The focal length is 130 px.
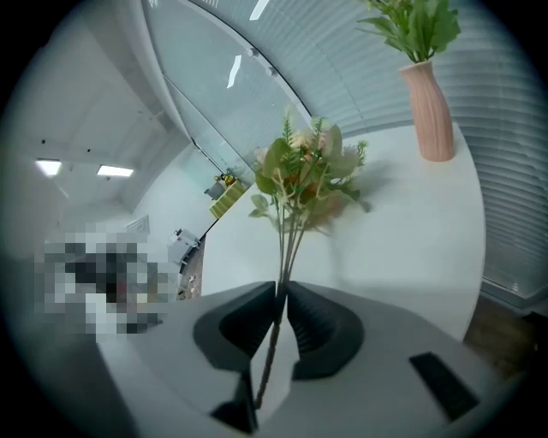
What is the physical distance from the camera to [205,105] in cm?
81.5

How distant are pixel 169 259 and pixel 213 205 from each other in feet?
8.897

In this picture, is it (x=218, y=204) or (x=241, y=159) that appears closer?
(x=241, y=159)

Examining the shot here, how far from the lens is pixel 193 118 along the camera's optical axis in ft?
4.249

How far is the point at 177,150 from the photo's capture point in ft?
9.575

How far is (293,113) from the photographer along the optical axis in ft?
1.373

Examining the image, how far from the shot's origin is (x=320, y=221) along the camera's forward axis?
20.2cm

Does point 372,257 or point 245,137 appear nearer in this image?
point 372,257

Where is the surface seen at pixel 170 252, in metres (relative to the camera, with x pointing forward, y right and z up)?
(3.084, -3.100, -1.049)

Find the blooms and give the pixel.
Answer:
(305, 169)

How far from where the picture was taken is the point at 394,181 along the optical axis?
0.494ft

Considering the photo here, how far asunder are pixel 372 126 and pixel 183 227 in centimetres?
456.0

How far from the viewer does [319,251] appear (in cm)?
16.7

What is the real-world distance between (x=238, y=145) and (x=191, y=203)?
3235mm

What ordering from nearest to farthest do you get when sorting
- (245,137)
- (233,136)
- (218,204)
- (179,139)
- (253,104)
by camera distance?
(253,104) → (245,137) → (233,136) → (218,204) → (179,139)

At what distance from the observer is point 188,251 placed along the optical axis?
3396 mm

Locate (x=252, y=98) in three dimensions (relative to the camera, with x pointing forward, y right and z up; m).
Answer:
(0.482, -0.118, 0.565)

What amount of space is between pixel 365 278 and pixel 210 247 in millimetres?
489
